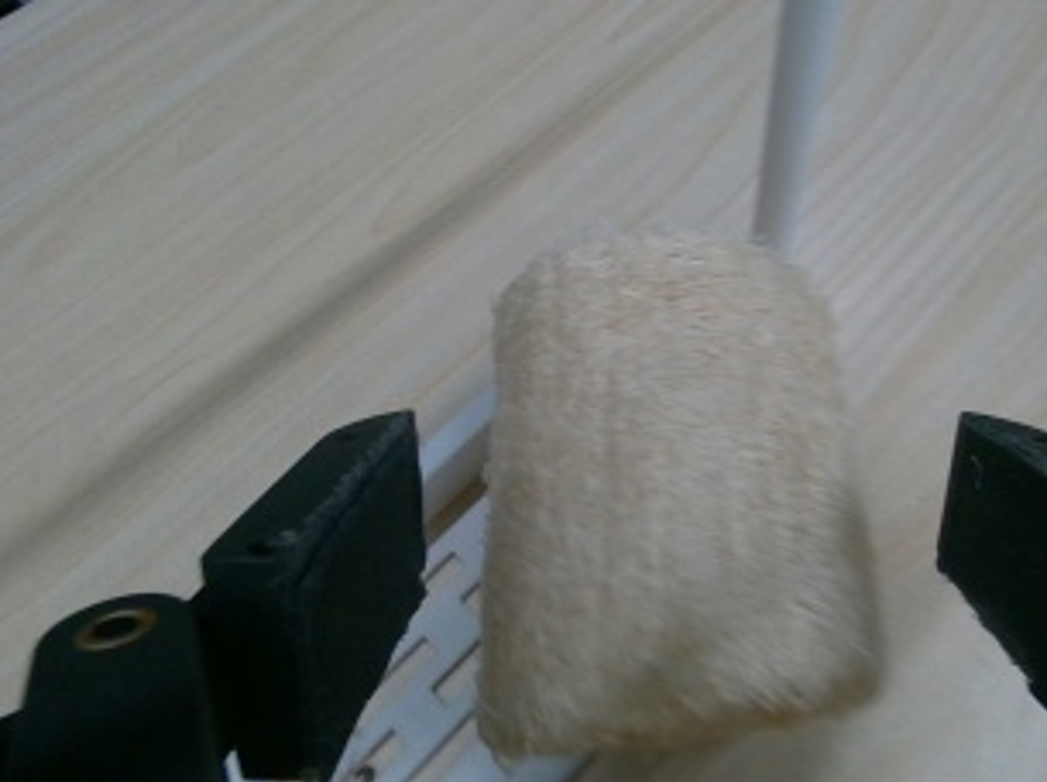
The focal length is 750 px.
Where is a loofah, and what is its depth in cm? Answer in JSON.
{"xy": [674, 595], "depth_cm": 9.7}
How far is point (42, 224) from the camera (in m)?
0.21
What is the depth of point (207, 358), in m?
0.19
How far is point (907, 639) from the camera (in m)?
0.15
